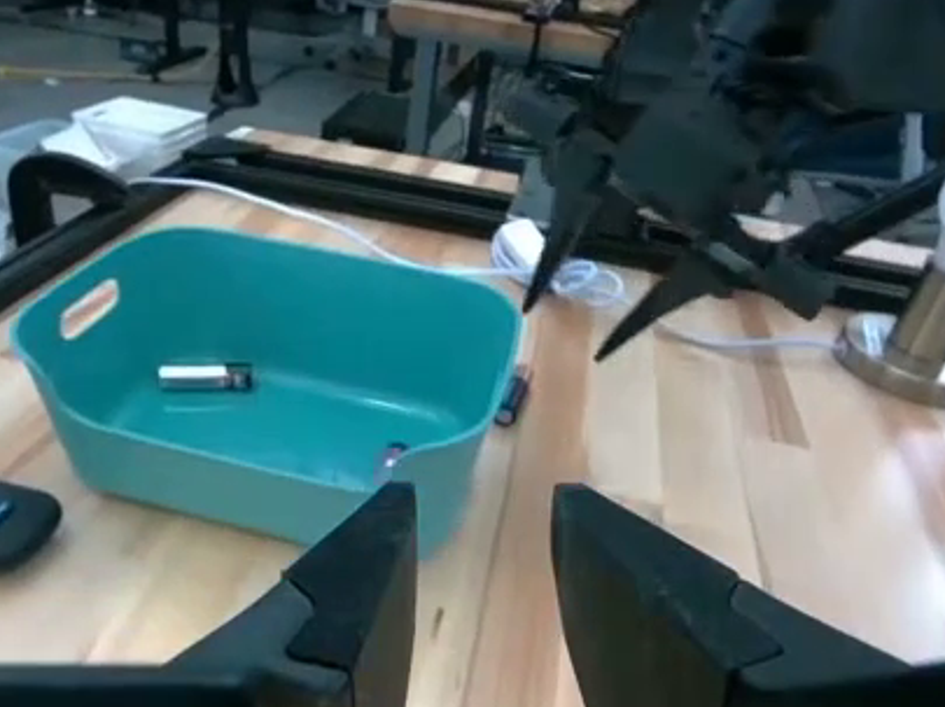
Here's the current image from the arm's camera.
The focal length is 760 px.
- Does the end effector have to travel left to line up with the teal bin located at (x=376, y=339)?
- Yep.
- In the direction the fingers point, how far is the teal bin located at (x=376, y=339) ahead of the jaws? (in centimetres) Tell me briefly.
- Approximately 29.4 cm.
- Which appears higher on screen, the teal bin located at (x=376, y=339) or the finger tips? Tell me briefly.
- In the shot, the teal bin located at (x=376, y=339) appears higher than the finger tips.
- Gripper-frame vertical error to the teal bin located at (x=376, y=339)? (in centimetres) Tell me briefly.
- You'd move 5.7 cm down.
